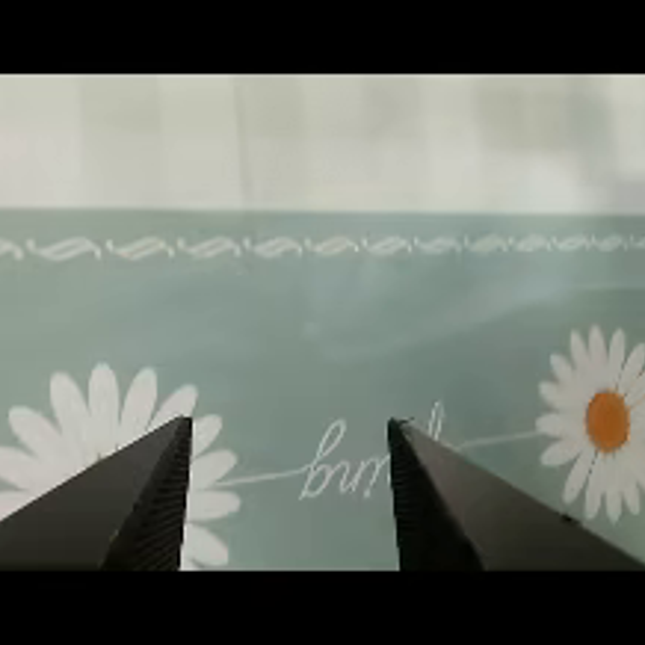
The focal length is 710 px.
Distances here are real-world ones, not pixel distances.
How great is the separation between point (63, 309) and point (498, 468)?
261 millimetres

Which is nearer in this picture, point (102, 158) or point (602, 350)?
point (102, 158)

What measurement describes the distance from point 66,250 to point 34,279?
20mm

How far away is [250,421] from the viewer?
355 millimetres

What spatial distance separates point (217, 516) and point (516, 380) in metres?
0.202

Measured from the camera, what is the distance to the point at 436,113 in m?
0.429

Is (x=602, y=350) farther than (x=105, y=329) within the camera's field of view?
Yes

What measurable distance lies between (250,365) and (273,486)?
0.062 metres

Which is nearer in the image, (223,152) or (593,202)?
(223,152)

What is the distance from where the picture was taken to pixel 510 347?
43.7 centimetres

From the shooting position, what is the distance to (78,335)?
322 millimetres

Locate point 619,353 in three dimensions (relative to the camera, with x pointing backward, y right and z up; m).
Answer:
(-0.478, 0.197, -0.021)

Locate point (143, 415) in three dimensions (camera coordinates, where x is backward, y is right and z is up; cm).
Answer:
(-33.1, -8.4, -4.4)

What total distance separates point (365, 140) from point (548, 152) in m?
0.138

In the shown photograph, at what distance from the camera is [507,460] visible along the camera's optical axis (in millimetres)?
426

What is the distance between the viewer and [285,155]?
38.1 cm

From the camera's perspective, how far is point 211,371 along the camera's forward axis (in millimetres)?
349

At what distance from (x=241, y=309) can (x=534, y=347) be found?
193 millimetres

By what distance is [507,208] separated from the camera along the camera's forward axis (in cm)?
44.8

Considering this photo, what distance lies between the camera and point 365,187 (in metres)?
0.402

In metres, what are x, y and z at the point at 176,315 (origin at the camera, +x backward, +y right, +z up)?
(-0.345, -0.071, 0.004)
